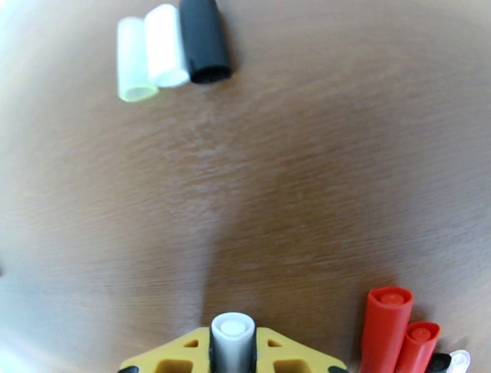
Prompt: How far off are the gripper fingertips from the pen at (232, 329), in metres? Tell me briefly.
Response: Right now, the pen at (232, 329) is 0.015m from the gripper tips.

